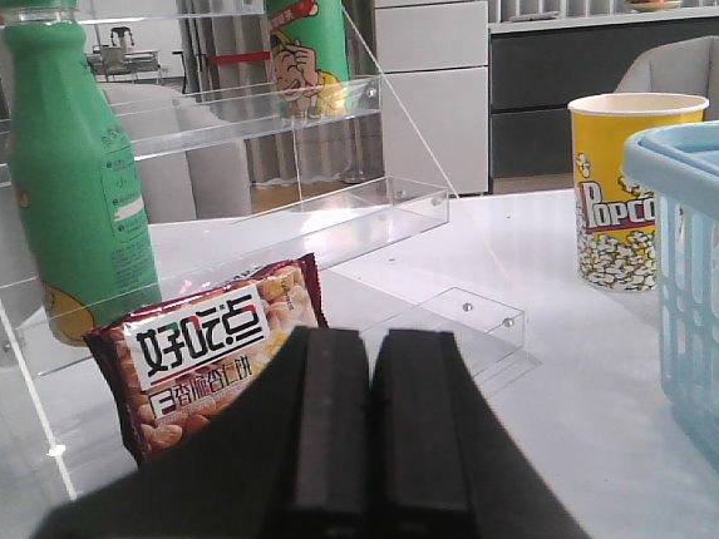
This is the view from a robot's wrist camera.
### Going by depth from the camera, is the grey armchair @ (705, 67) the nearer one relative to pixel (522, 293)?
no

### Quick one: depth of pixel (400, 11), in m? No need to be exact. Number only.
3.26

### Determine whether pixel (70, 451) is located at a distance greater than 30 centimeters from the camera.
yes

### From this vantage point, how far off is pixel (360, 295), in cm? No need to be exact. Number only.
65

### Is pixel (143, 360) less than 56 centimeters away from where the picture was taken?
yes

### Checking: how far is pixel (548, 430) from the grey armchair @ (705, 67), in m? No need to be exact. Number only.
1.49

